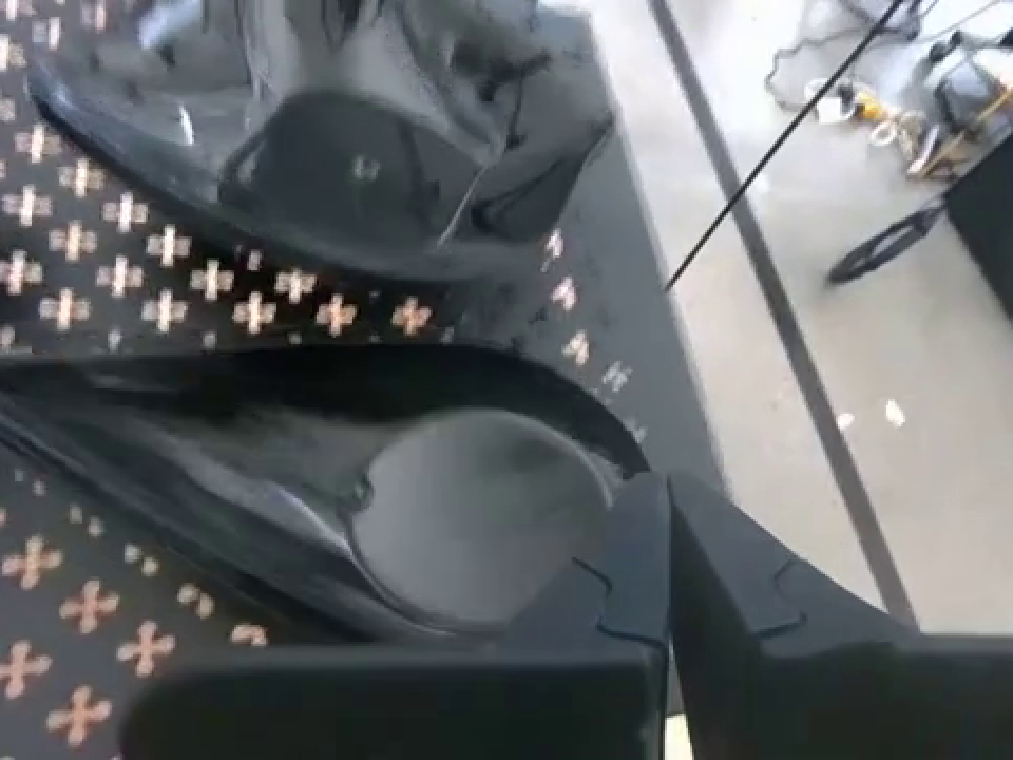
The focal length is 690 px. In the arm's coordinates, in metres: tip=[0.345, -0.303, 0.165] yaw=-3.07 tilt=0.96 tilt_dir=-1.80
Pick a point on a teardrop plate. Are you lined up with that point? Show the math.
Teardrop plate: pixel (461, 507)
Spot straight below the gripper: (573, 570)
Gap right in the image ≈ -0.027 m
Gap up in the image ≈ 0.008 m
Image right, in the arm's axes = (cos(yaw), sin(yaw)) = (cos(-3.07), sin(-3.07)) = (-0.997, -0.072)
Image up, in the arm's axes = (-sin(yaw), cos(yaw)) = (0.072, -0.997)
Move = gap right · image right + gap up · image up = -0.027 · (-0.997, -0.072) + 0.008 · (0.072, -0.997) = (0.027, -0.006) m
Target = tip + move = (0.345, -0.303) + (0.027, -0.006) = (0.372, -0.309) m
Length of the move = √(0.027² + (-0.006)²) = 0.028 m
Lined up (within 0.02 m)? 0.028 ≥ 0.02, so no
